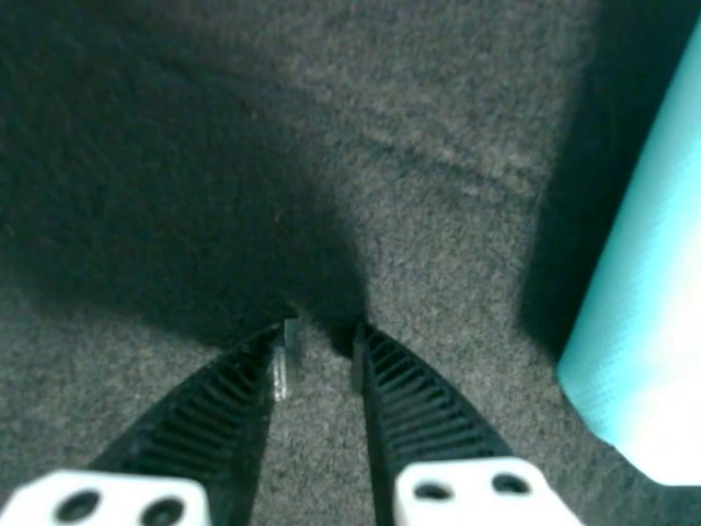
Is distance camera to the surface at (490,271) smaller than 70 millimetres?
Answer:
No
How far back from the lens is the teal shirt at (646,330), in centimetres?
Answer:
12.6 centimetres
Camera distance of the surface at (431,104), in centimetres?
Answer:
13.5 centimetres
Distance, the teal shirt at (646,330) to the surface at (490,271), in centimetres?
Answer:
4.1 centimetres
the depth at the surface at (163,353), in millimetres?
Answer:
147 millimetres
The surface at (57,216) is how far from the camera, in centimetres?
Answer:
13.9 centimetres
